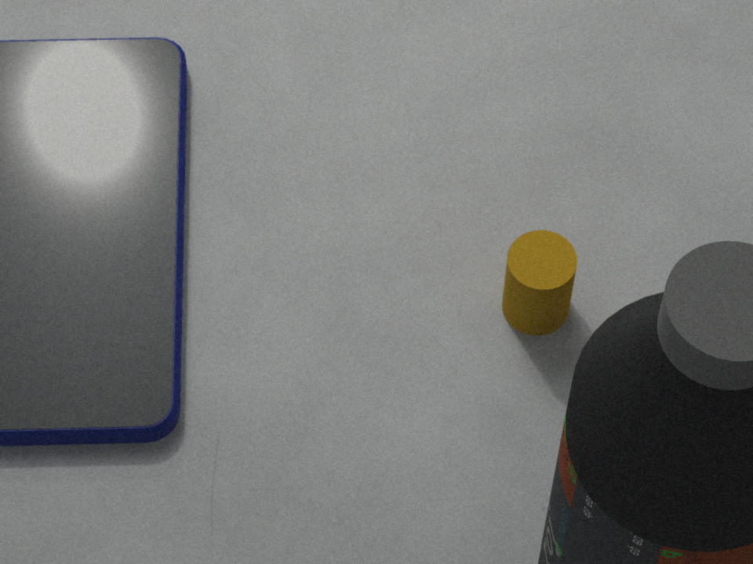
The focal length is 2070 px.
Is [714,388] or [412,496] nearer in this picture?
[714,388]

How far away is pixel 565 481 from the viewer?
0.506 metres

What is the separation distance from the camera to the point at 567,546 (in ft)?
1.719

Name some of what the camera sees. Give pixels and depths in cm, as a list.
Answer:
- cap (539, 282): 59.7 cm

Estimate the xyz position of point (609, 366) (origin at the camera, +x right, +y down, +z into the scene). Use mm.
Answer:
(53, 19, 476)

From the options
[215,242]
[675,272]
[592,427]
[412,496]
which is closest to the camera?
[675,272]

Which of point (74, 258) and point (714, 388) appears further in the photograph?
point (74, 258)

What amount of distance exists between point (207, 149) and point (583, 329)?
132 millimetres

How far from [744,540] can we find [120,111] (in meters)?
0.263

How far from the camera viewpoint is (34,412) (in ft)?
1.956

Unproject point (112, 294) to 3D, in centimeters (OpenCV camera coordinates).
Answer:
(-7.8, 0.4, 61.7)

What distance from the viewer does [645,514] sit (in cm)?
47.4

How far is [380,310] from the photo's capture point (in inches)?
24.56

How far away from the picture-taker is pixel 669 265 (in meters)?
0.633

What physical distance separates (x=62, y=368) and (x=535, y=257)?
14.1cm

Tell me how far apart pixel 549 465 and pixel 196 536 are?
10.3 cm

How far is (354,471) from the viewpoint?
0.596 metres

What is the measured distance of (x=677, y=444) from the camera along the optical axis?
462 mm
